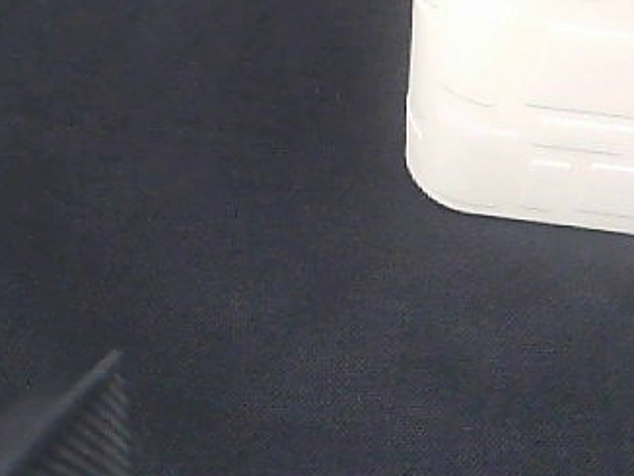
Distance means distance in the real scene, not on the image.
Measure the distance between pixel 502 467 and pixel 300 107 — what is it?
7.65 inches

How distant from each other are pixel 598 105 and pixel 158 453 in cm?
20.6

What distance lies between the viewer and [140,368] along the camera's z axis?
385 mm

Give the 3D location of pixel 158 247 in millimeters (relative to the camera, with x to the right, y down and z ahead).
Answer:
(-66, 4, 417)

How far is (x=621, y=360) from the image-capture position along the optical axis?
1.294 feet

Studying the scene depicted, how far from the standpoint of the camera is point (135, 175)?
438mm

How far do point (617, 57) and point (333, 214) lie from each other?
5.85 inches

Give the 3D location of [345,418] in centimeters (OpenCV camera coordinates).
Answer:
(1.1, 6.8, 37.6)

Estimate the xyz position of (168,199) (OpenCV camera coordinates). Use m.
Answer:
(-0.065, -0.017, 0.432)

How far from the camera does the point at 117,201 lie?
1.410 ft

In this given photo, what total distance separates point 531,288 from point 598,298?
0.029m

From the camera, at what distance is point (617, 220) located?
1.378 ft

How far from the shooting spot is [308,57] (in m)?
0.486

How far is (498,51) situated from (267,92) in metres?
0.158

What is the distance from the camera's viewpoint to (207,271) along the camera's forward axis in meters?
0.412

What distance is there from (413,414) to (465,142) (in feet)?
0.360

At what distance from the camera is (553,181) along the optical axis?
1.316 feet

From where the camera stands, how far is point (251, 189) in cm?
43.7
